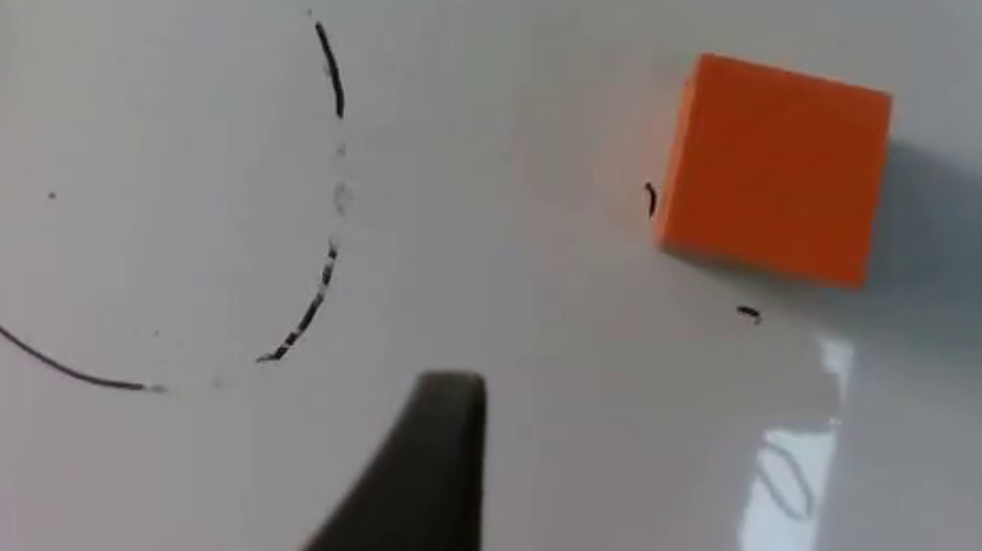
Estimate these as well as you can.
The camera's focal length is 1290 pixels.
Operator: Does the orange cube @ <779, 149> have a width below 2 cm? Answer in JSON.
Robot: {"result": false}
Operator: How must the drawn circle @ <115, 107> translate in the camera frame (left/right, up/down, forward/back) to arrive where the orange cube @ <779, 149> is? Report lengths in centimeters. Count left and down and forward as positive. Answer in JSON.
Robot: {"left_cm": -17.9, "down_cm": 1.1, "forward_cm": -6.7}
